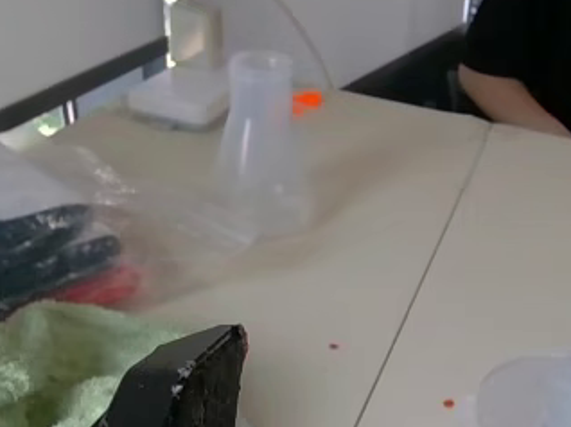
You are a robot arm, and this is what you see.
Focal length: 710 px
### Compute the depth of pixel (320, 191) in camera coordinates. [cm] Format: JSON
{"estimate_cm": 65.0}

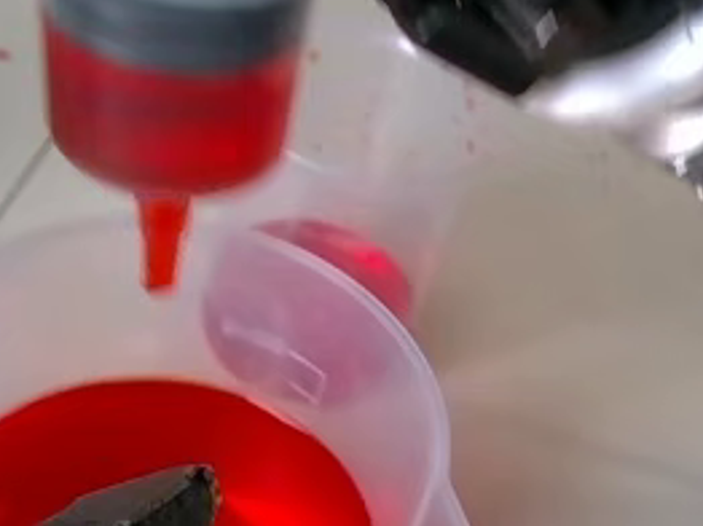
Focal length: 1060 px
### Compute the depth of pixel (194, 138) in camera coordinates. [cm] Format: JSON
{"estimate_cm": 16.5}

